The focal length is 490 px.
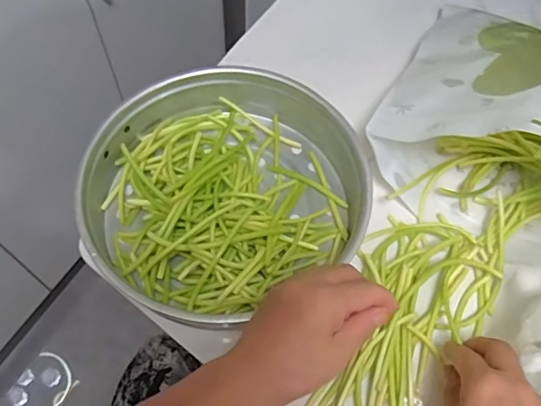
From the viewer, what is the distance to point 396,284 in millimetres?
445

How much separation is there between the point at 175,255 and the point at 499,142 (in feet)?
1.12

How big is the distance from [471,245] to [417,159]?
10.7cm

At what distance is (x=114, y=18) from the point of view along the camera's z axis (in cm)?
92.5

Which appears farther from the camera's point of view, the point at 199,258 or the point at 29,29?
the point at 29,29

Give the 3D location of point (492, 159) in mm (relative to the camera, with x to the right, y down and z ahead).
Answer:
(227, -42, 523)

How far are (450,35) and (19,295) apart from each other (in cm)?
97.8

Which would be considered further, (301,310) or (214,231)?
(214,231)

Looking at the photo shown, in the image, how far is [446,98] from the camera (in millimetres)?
473

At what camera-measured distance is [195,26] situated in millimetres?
1164

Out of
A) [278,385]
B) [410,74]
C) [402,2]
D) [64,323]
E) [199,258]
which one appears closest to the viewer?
[278,385]

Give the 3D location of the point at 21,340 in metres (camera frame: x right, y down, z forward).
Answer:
(-0.591, 0.325, 1.126)

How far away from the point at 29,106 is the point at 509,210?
749mm

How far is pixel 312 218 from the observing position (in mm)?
488

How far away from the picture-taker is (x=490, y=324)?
0.46m

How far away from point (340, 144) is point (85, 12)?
1.904 ft

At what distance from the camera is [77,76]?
35.86 inches

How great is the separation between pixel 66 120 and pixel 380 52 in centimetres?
59.6

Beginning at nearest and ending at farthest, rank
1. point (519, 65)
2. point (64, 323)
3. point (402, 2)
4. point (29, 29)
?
point (519, 65)
point (402, 2)
point (29, 29)
point (64, 323)

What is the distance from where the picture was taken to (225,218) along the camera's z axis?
44.4cm

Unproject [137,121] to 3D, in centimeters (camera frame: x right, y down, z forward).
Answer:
(-14.0, -8.3, 52.4)

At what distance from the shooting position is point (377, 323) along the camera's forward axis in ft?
1.13

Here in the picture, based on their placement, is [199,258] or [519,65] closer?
[199,258]
